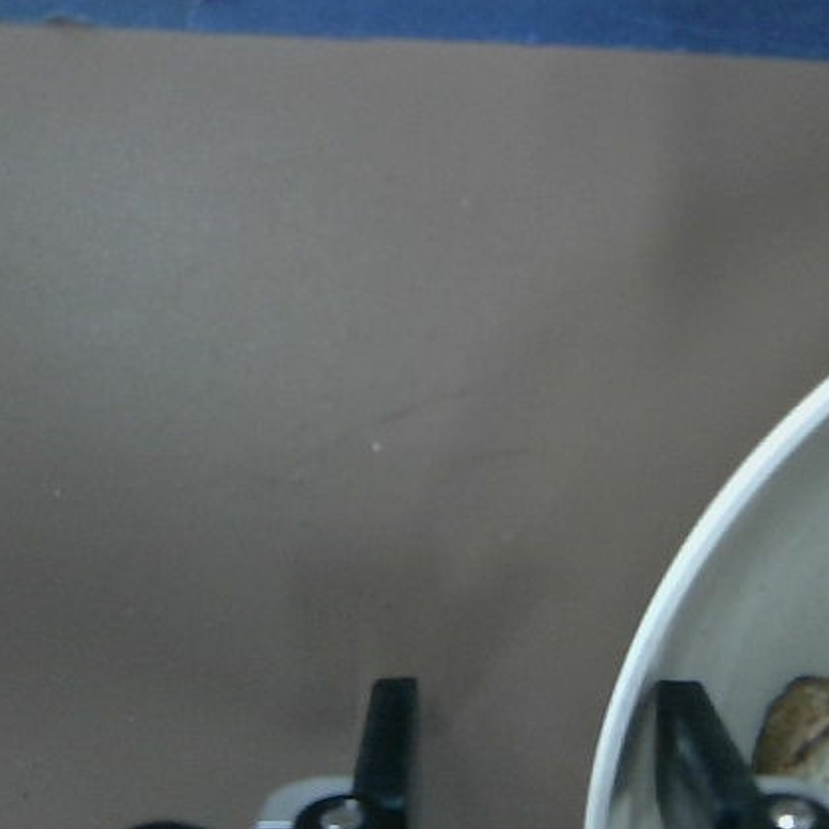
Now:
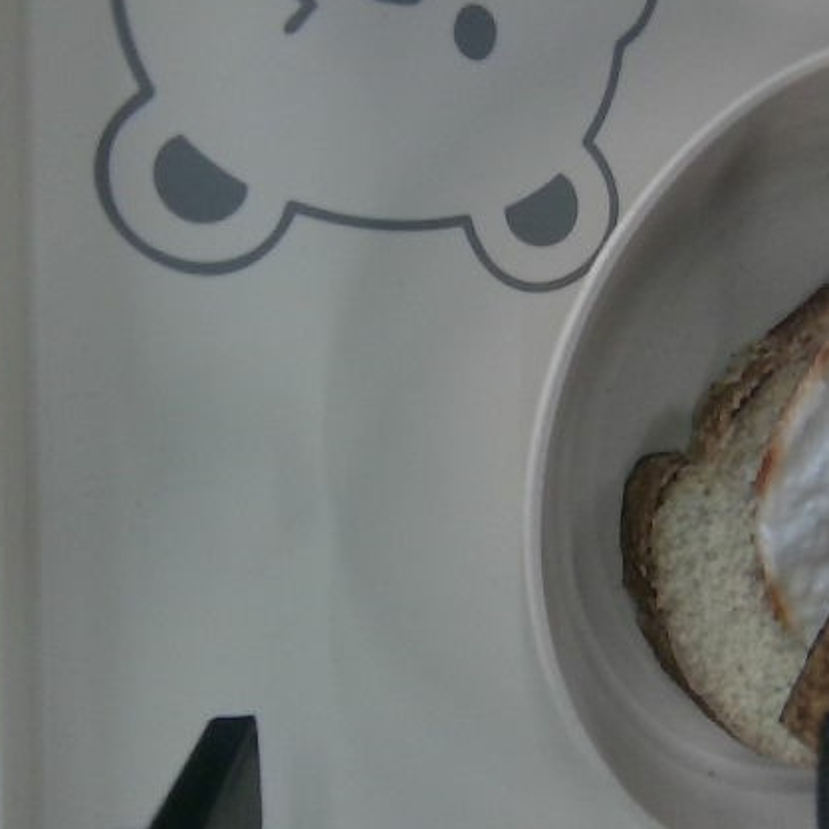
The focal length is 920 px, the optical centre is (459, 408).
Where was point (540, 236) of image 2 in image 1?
out of view
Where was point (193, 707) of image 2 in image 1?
out of view
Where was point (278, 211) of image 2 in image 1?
out of view
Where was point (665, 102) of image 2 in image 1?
out of view
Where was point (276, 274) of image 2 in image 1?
out of view
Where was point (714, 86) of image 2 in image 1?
out of view
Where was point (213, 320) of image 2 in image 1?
out of view
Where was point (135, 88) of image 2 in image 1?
out of view
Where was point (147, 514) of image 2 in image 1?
out of view
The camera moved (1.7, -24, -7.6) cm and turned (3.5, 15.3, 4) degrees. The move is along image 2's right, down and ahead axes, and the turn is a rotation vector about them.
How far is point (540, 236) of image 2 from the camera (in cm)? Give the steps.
Match in image 1: out of view, so can't triangulate
Depth by eye ≈ 19.7 cm
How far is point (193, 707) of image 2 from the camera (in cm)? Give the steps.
Match in image 1: out of view, so can't triangulate
Depth by eye ≈ 18.7 cm
